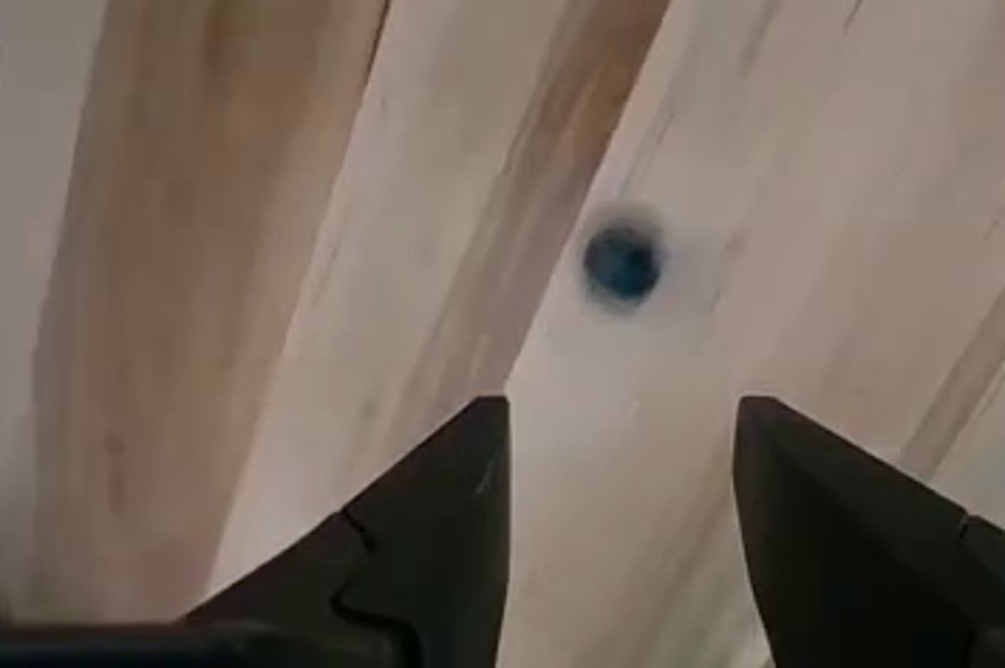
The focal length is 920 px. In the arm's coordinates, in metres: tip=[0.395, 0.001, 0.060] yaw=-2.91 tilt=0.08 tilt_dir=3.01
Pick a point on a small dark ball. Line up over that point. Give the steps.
Small dark ball: pixel (621, 261)
Spot straight below the gripper: (581, 249)
Error right in the image ≈ 0.008 m
Error up in the image ≈ -0.003 m
Image right, in the arm's axes = (cos(yaw), sin(yaw)) = (cos(-2.91), sin(-2.91)) = (-0.973, -0.230)
Image up, in the arm's axes = (-sin(yaw), cos(yaw)) = (0.230, -0.973)
Move = error right × image right + error up × image up = 0.008 × (-0.973, -0.230) + (-0.003) × (0.230, -0.973) = (-0.008, 0.001) m
Goal = tip + move = (0.395, 0.001) + (-0.008, 0.001) = (0.387, 0.002) m
Distance to move = √((-0.008)² + 0.001²) = 0.008 m
Lined up to begin with (within 0.02 m)? 0.008 < 0.02, so yes
